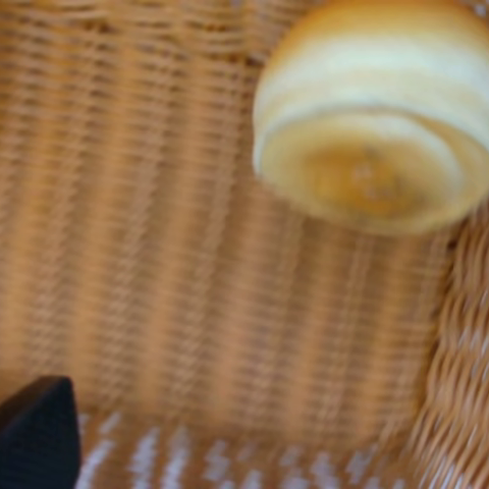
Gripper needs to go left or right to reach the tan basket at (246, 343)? Hmm, left.
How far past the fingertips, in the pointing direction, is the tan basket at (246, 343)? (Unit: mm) 96 mm ahead.
